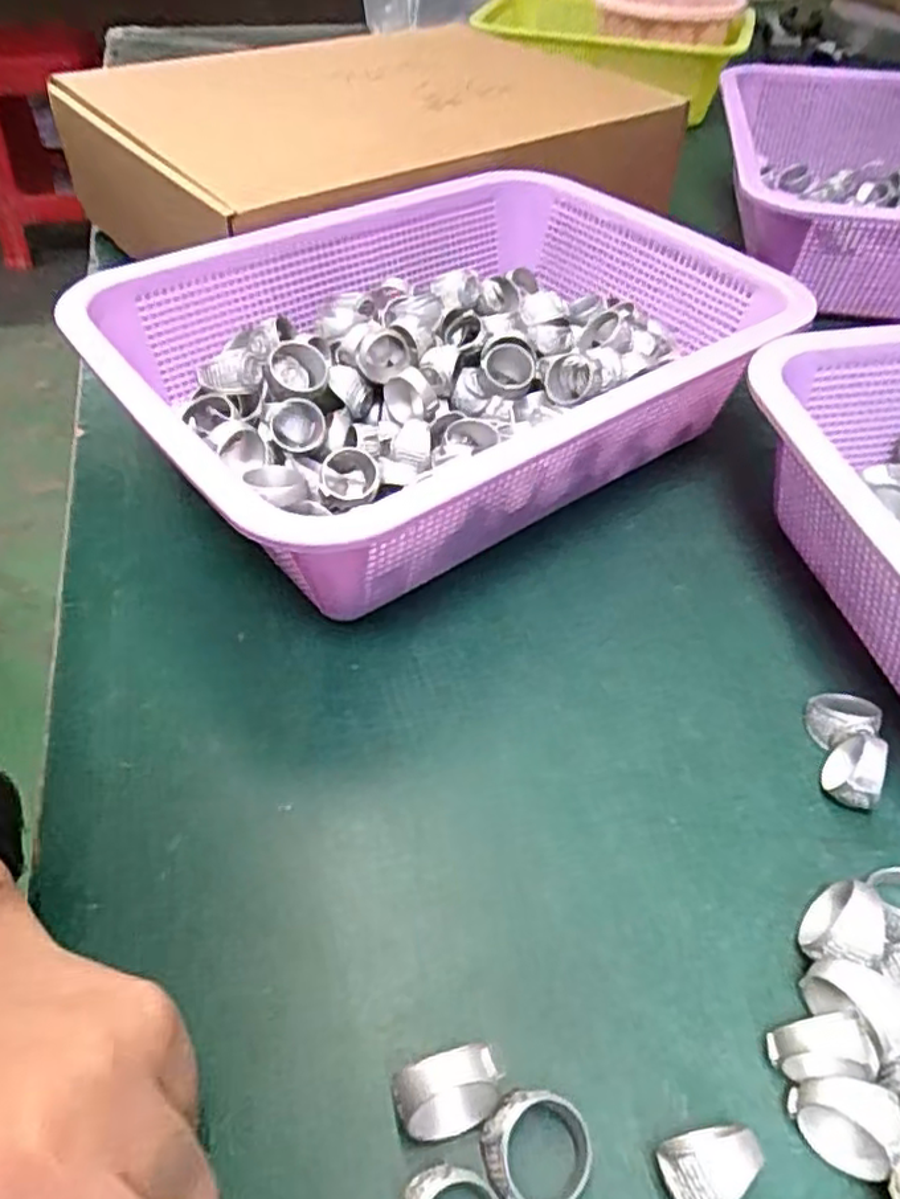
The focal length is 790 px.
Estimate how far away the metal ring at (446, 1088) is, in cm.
20.5
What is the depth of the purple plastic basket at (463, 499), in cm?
39.1
